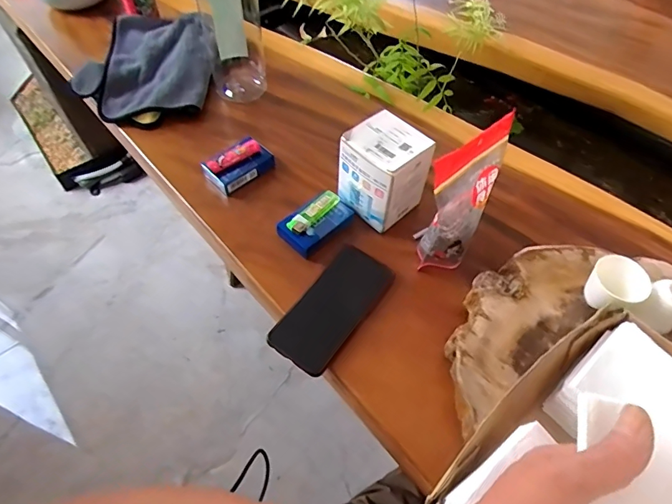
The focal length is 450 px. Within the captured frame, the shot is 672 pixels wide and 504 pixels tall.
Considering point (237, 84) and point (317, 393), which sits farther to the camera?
point (317, 393)

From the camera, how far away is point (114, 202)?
1571mm

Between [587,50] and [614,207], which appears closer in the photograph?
[614,207]

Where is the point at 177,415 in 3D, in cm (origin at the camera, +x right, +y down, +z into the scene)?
(-41.4, 42.7, 117.6)

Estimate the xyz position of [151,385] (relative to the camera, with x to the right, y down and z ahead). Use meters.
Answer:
(-0.487, 0.353, 1.188)

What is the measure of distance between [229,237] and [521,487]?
0.462 m

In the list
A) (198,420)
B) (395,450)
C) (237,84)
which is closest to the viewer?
(395,450)

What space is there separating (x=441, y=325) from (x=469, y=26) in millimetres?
607

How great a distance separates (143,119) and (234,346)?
0.761 metres

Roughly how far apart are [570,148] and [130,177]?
4.517 ft

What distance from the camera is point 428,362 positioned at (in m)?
0.495

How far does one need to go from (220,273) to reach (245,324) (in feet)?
0.621

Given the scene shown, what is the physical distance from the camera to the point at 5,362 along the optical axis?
1.240 meters

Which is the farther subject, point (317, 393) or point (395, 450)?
point (317, 393)

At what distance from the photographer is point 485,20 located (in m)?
0.851

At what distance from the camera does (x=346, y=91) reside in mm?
798

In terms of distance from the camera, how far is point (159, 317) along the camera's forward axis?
4.550 feet

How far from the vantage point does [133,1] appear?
83.4 cm

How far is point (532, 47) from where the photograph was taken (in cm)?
84.1

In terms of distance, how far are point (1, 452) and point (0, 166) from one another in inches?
39.27

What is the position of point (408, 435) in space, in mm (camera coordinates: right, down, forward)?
(75, 190, 466)

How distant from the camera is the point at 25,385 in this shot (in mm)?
1205

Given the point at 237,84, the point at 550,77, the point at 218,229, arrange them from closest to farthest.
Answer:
1. the point at 218,229
2. the point at 237,84
3. the point at 550,77
